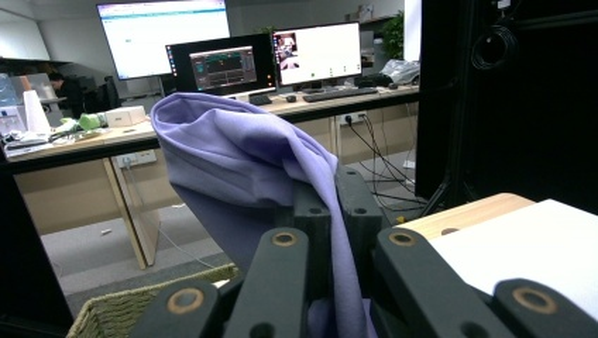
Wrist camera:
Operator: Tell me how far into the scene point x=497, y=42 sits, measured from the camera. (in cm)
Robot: Roughly 122.2 cm from the viewpoint.
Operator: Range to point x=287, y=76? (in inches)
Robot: Its depth is about 81.0 in.
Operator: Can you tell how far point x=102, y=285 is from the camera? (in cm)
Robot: Looks like 161.6 cm.
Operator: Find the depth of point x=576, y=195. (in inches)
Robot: About 42.3 in from the camera.
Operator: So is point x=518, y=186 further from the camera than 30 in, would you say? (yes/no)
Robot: Yes.
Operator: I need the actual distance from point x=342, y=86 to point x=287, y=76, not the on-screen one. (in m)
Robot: Roughly 0.399 m in a straight line.
